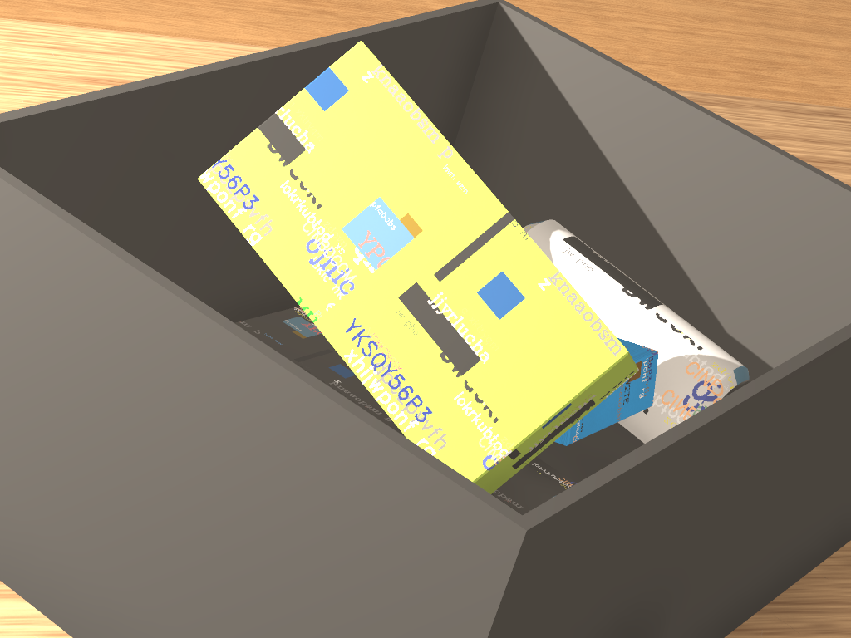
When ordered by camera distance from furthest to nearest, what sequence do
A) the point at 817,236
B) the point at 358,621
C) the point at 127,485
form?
the point at 817,236, the point at 127,485, the point at 358,621

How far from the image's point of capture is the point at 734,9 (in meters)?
3.967

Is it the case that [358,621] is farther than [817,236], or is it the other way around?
[817,236]

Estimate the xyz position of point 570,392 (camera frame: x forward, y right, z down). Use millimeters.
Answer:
(860, 59, 30)

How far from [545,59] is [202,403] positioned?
0.411 m

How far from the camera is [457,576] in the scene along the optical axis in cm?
73.2

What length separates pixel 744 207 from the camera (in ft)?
3.546

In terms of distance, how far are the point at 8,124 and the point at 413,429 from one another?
207mm

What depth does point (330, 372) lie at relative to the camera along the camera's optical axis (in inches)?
38.15

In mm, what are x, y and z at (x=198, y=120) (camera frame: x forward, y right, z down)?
(969, -104, -91)

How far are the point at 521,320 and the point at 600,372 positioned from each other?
1.56 inches

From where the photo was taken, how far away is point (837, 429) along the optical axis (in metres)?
0.962

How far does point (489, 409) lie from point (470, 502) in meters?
0.148

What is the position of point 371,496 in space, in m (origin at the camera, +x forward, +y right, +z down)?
(0.746, -0.019, 0.062)

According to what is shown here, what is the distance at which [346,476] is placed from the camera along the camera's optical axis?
75.1 centimetres

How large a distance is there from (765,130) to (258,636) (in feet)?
2.830

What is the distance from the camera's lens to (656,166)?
1105mm

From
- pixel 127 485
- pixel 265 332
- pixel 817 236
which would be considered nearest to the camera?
pixel 127 485

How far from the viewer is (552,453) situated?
1081 millimetres

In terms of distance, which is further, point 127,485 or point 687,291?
point 687,291

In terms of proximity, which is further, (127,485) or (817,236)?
(817,236)

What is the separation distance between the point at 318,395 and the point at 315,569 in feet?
0.224

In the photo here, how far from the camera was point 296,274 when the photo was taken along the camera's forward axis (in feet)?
2.934
